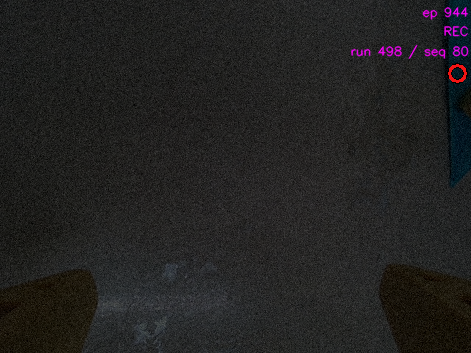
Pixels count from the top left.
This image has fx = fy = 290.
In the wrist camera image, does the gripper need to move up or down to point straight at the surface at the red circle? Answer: Up.
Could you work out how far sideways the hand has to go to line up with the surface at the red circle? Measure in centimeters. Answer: Right 17.7 centimeters.
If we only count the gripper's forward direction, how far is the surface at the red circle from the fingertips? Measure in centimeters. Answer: 17.0 centimeters.
